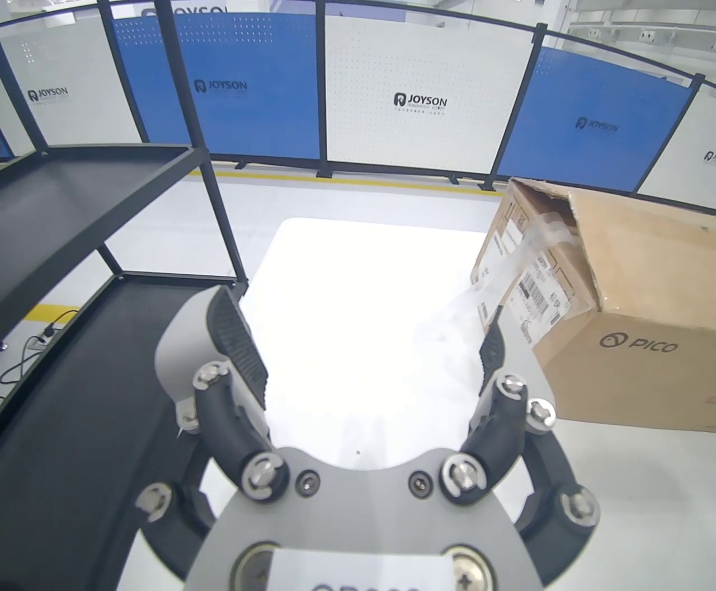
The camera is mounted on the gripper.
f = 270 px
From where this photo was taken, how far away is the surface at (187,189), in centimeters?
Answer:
Somewhere near 202.2 cm.
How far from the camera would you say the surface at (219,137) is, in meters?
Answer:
It's roughly 2.170 m from the lens.
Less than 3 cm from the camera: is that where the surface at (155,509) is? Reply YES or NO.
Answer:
NO
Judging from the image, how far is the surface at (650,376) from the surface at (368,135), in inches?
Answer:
Roughly 96.2 in in a straight line.
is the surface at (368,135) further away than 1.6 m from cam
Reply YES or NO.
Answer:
YES
